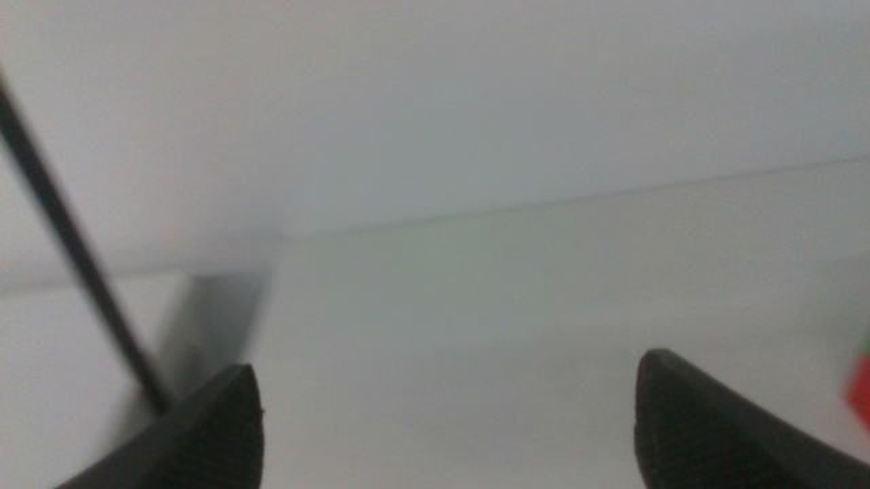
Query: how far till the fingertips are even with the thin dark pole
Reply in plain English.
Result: In the pointing direction, the distance still to close between the jaws and the thin dark pole is 28.3 centimetres.
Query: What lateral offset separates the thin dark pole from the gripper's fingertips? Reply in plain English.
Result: The side-to-side move that centers the gripper on the thin dark pole is 26.2 centimetres to the left.
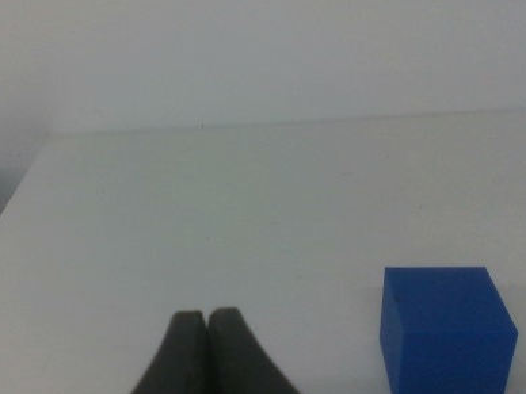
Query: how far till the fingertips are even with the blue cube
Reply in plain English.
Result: In the pointing direction, the distance still to close between the jaws and the blue cube is 14.1 centimetres.
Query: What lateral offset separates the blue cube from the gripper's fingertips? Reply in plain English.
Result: The side-to-side move that centers the gripper on the blue cube is 11.2 centimetres to the right.
